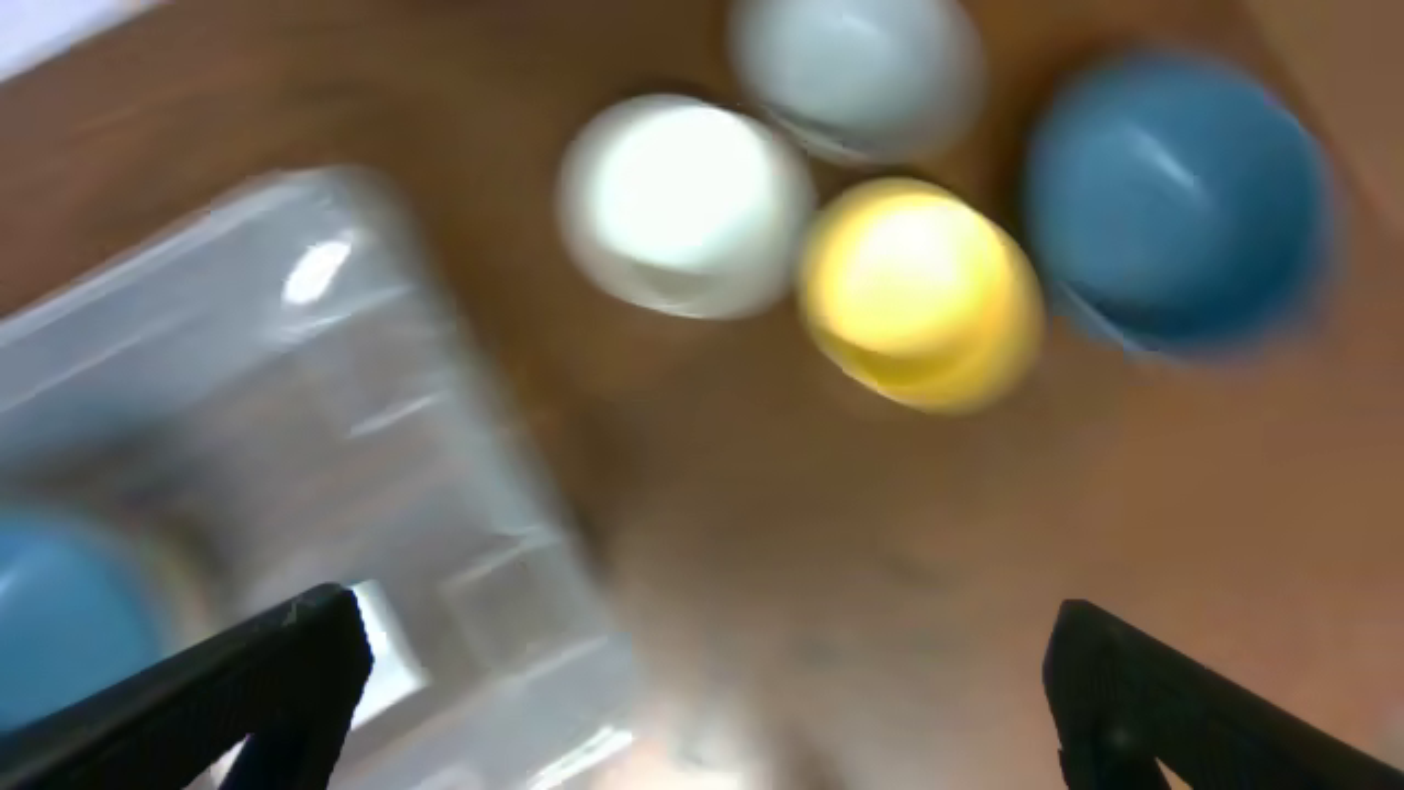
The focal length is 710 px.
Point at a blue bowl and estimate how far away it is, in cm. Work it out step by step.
Location: (1172, 198)
Edge pixels: (1176, 55), (1176, 354)
Apparent size = 354 − 55 = 299 px
Real size ≈ 17.8 cm
Distance = focal length × real size ÷ apparent size = 710 × 17.8 ÷ 299 = 42.3 cm
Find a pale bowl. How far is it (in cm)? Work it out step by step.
Location: (854, 64)
Edge pixels: (740, 82), (983, 82)
Apparent size = 983 − 740 = 243 px
Real size ≈ 15.6 cm
Distance = focal length × real size ÷ apparent size = 710 × 15.6 ÷ 243 = 45.6 cm
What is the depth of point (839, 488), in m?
0.432
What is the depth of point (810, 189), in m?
0.440
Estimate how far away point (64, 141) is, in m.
0.419
